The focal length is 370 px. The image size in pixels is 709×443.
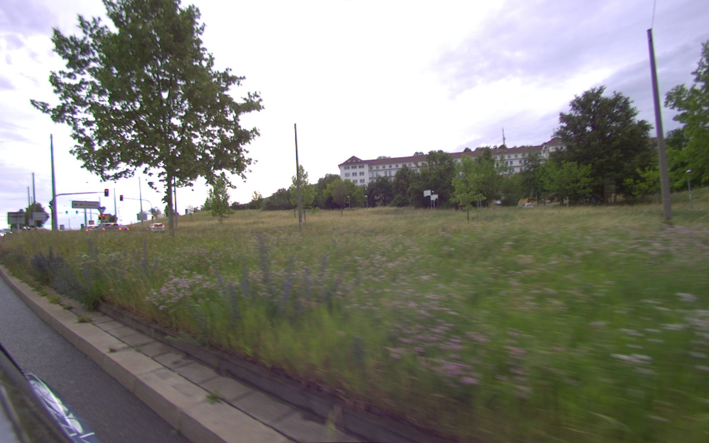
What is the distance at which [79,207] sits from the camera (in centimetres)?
3039

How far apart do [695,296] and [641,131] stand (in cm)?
5225

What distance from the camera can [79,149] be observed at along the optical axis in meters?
13.9

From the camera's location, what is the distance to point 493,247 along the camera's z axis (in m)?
5.84

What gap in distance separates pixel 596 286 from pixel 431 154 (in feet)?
234

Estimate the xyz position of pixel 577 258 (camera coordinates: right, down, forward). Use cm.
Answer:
(269, 44, 433)

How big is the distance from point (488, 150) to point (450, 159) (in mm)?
7194

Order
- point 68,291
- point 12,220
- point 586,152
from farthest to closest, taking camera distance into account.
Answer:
point 586,152 > point 12,220 > point 68,291

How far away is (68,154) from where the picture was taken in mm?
12778

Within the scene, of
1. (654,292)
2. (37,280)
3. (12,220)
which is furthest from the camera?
(12,220)

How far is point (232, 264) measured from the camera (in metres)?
6.87

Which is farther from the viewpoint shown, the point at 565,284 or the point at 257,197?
the point at 257,197

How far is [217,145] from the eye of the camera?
15.0 m

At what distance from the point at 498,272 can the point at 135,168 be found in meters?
14.2

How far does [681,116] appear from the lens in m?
20.7

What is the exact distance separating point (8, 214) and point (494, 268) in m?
44.5

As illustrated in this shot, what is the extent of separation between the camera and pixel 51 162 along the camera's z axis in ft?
145

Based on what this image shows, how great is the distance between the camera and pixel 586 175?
44.6m

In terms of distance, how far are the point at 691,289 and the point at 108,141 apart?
14.6 meters

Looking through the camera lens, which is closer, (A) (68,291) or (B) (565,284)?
(B) (565,284)

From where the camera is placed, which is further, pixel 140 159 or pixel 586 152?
pixel 586 152

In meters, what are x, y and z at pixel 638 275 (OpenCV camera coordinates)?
(2.75, 0.51, 3.50)

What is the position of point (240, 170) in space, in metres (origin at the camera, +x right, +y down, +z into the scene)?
(-4.82, -2.15, 16.33)
